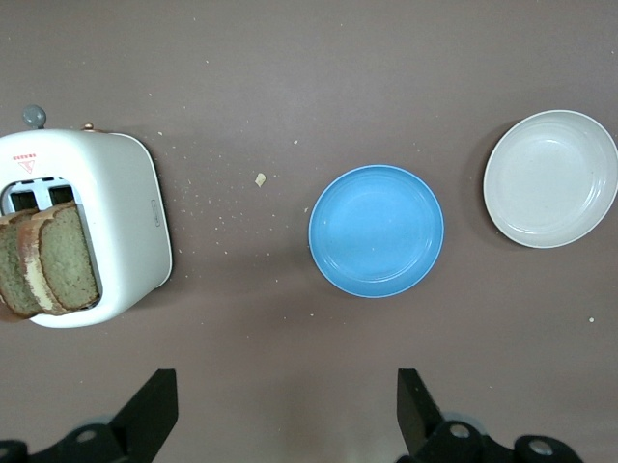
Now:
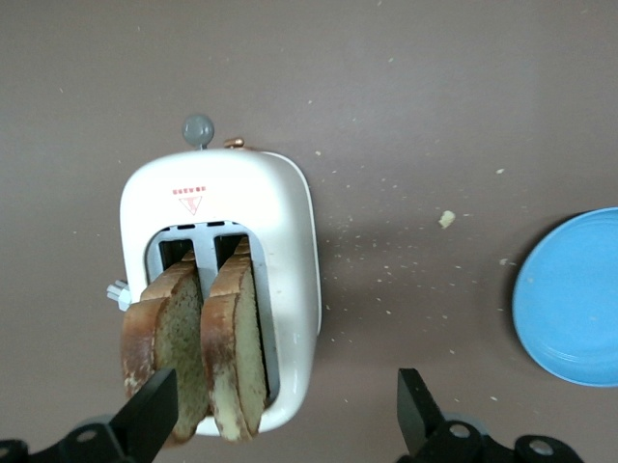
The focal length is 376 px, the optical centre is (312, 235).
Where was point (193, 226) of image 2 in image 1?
[32, 181]
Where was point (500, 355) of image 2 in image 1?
[312, 281]
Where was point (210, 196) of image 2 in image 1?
[40, 160]
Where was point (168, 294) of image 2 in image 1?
[6, 222]
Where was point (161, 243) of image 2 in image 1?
[12, 194]
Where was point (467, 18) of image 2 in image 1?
[260, 30]
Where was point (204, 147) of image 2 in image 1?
[40, 127]
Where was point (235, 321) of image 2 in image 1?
[42, 233]
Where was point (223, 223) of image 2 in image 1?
[53, 178]
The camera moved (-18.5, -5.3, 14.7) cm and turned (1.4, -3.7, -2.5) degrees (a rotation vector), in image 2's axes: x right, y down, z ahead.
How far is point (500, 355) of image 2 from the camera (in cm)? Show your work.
Match in image 1: (312, 281)
Lens distortion: small
Corrected for the turn = (312, 281) rotated by (-1.4, 3.7, 2.5) degrees = (334, 291)
Parallax in x = 334 − 500 = -166 px
Pixels from centre = 334 − 312 = 22 px
Depth = (focal length × move right − pixels from centre × move ahead) / parallax = (376 × (-18.5) − 22 × 14.7) / (-166) = (-6956 − 323.4) / (-166) = -7279.4 / (-166) = 43.9 cm
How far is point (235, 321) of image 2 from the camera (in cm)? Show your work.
Match in image 1: (42, 233)
Lens distortion: small
Corrected for the turn = (42, 233) rotated by (-1.4, 3.7, 2.5) degrees = (77, 231)
Parallax in x = 77 − 235 = -158 px
Pixels from centre = 77 − 312 = -235 px
Depth = (focal length × move right − pixels from centre × move ahead) / parallax = (376 × (-18.5) − (-235) × 14.7) / (-158) = (-6956 − (-3454.5)) / (-158) = -3501.5 / (-158) = 22.2 cm
